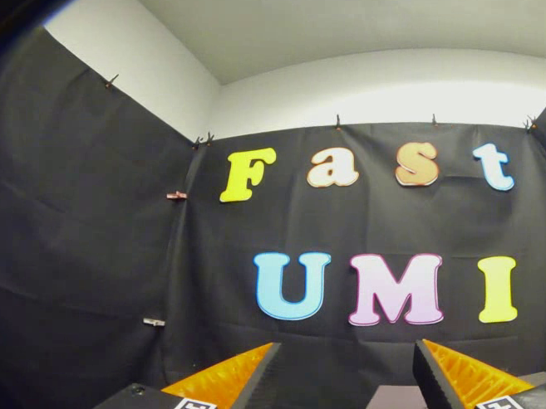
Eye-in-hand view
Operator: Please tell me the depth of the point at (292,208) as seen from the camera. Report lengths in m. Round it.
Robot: 1.2 metres
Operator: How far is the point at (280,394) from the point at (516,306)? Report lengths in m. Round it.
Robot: 1.0 metres
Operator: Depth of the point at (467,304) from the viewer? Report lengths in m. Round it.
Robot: 0.7 metres
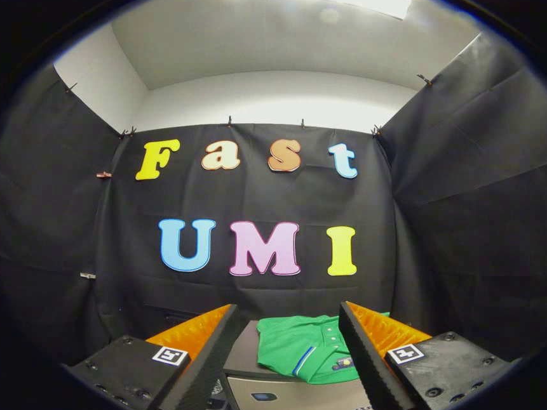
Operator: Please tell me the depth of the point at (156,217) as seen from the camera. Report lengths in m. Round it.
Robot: 1.1 metres
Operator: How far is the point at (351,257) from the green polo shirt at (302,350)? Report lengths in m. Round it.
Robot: 0.8 metres
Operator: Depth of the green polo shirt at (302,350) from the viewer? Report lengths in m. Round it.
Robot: 0.3 metres
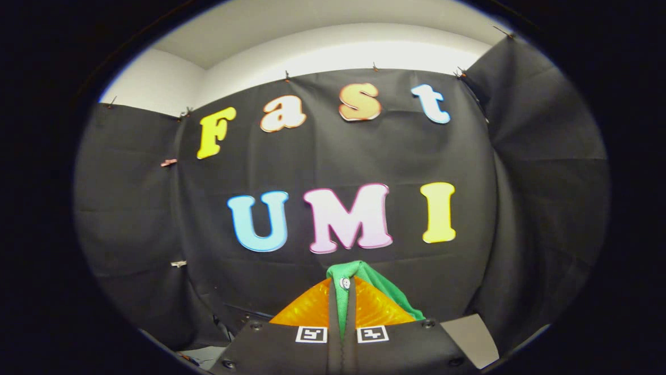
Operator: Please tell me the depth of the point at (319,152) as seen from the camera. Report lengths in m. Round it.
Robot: 0.8 metres
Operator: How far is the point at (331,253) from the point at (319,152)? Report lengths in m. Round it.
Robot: 0.5 metres
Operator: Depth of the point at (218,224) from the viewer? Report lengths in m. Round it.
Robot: 0.8 metres
